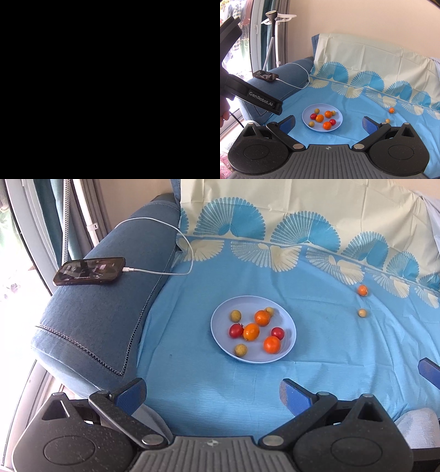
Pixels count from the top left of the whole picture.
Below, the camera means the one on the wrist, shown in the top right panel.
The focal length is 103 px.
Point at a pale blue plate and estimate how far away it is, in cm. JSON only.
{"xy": [306, 117], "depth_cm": 47.2}
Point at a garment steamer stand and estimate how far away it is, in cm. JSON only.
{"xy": [273, 34], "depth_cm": 70.7}
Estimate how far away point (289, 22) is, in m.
0.919
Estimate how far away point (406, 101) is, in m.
0.666
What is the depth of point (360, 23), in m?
0.732
